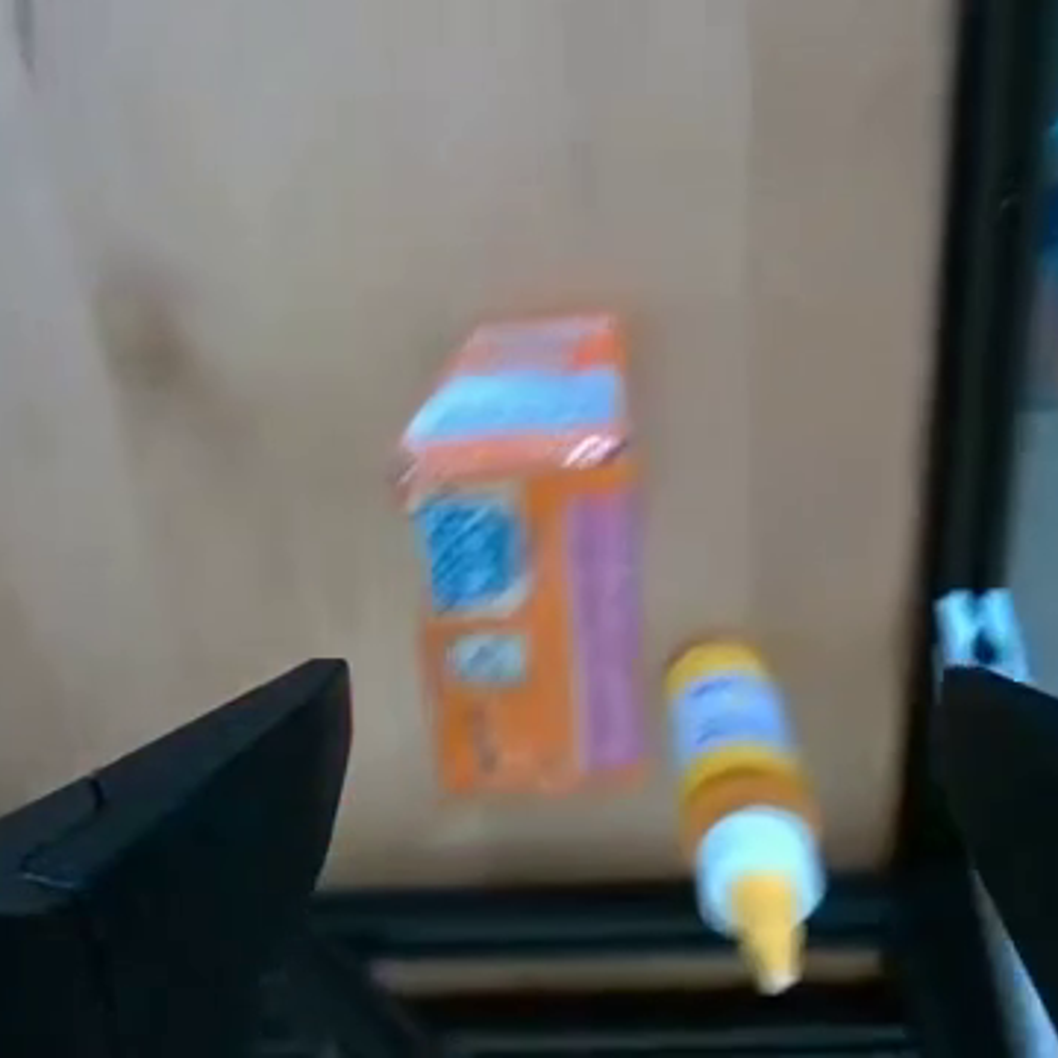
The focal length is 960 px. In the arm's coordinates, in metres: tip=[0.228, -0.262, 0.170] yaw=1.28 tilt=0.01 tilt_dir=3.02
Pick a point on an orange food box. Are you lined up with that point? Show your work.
Orange food box: at (530, 553)
Going straight down, the gripper lands at: (615, 552)
Gap right in the picture ~ -0.015 m
Gap up in the picture ~ 0.000 m
Picture right, in the arm's axes = (cos(yaw), sin(yaw)) = (cos(1.28), sin(1.28)) = (0.287, 0.958)
Picture up, in the arm's axes = (-sin(yaw), cos(yaw)) = (-0.958, 0.287)
Move = gap right * picture right + gap up * picture up = -0.015 * (0.287, 0.958) + 0.000 * (-0.958, 0.287) = (-0.004, -0.014) m
New position = tip + move = (0.228, -0.262) + (-0.004, -0.014) = (0.224, -0.276) m
Length of the move = sqrt((-0.004)**2 + (-0.014)**2) = 0.015 m
Lined up (within 0.02 m)? 0.015 < 0.02, so yes
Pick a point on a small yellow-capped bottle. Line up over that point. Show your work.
Small yellow-capped bottle: at (736, 800)
Going straight down, the gripper lands at: (615, 552)
Gap right in the picture ~ 0.033 m
Gap up in the picture ~ -0.084 m
Picture right, in the arm's axes = (cos(yaw), sin(yaw)) = (cos(1.28), sin(1.28)) = (0.287, 0.958)
Picture up, in the arm's axes = (-sin(yaw), cos(yaw)) = (-0.958, 0.287)
Move = gap right * picture right + gap up * picture up = 0.033 * (0.287, 0.958) + (-0.084) * (-0.958, 0.287) = (0.090, 0.008) m
New position = tip + move = (0.228, -0.262) + (0.090, 0.008) = (0.318, -0.254) m
Length of the move = sqrt(0.090**2 + 0.008**2) = 0.090 m
Lined up to begin with (within 0.02 m)? 0.090 >= 0.02, so no
